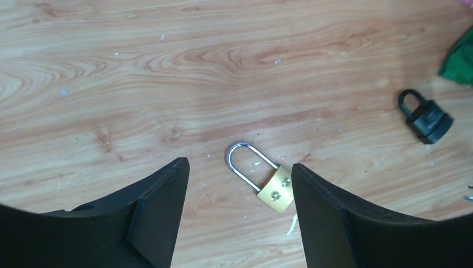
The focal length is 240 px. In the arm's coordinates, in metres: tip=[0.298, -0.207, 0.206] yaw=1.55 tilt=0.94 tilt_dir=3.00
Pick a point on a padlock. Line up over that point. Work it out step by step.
Padlock: at (429, 121)
Going straight down, the gripper lands at: (218, 157)
Gap right in the image ≈ 0.321 m
Gap up in the image ≈ 0.061 m
Image right, in the arm's axes = (cos(yaw), sin(yaw)) = (cos(1.55), sin(1.55)) = (0.021, 1.000)
Image up, in the arm's axes = (-sin(yaw), cos(yaw)) = (-1.000, 0.021)
Move = gap right × image right + gap up × image up = 0.321 × (0.021, 1.000) + 0.061 × (-1.000, 0.021) = (-0.054, 0.322) m
New position = tip + move = (0.298, -0.207) + (-0.054, 0.322) = (0.244, 0.115) m
Length of the move = √((-0.054)² + 0.322²) = 0.326 m
Lined up to begin with (within 0.02 m)? 0.326 ≥ 0.02, so no
